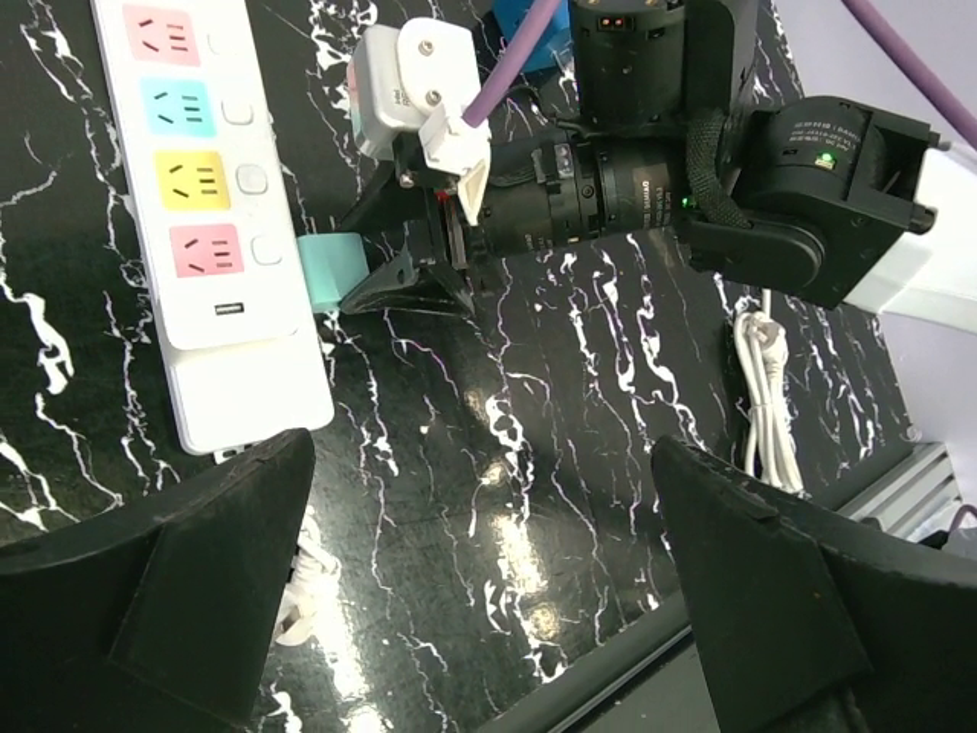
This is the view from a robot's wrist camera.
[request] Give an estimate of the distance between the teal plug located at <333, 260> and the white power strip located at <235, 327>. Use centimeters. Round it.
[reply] Straight line: 7 centimeters.
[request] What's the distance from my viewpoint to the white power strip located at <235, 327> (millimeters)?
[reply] Around 318 millimeters.
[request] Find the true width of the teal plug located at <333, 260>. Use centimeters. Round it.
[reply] Roughly 4 centimeters.
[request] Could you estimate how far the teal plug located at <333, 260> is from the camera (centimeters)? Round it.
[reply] I'd estimate 36 centimeters.
